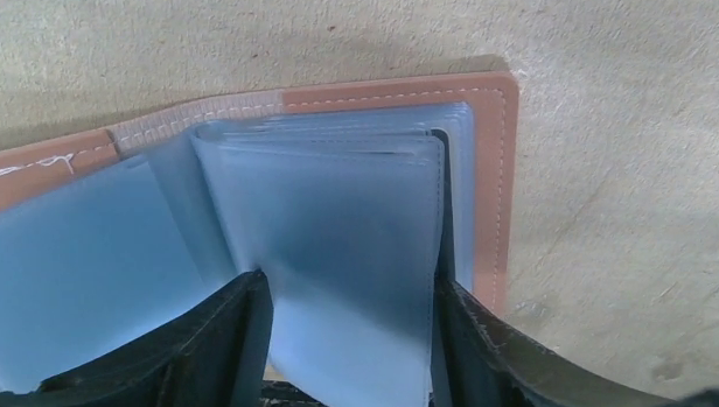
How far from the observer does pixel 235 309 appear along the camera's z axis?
0.361ft

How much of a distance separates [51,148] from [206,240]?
4.5cm

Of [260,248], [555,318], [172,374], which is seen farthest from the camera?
[555,318]

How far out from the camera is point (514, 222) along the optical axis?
154 mm

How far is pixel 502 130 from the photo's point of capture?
13.4cm

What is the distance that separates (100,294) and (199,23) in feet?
0.237

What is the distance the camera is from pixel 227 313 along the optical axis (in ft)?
0.349

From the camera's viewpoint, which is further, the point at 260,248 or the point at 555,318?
the point at 555,318

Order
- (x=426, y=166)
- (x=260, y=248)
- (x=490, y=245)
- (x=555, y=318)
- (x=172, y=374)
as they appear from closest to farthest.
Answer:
(x=172, y=374), (x=426, y=166), (x=260, y=248), (x=490, y=245), (x=555, y=318)

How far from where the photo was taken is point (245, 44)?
12.1 centimetres

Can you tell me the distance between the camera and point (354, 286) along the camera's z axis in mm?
135

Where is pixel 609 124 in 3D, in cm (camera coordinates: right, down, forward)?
(6.8, -2.2, 13.4)

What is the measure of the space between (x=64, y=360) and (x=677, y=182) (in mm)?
176

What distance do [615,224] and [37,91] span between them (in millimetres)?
167

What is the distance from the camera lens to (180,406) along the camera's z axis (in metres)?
0.074

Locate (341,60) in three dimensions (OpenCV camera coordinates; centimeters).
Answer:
(-0.4, -3.5, 12.3)

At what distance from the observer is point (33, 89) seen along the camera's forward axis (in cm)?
12.8

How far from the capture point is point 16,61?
0.123 metres

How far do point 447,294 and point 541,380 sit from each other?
0.154 feet

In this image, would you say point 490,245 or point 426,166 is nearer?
point 426,166

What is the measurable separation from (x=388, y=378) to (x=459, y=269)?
0.040 meters

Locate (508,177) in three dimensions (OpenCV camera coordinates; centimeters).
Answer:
(4.3, -0.7, 14.4)
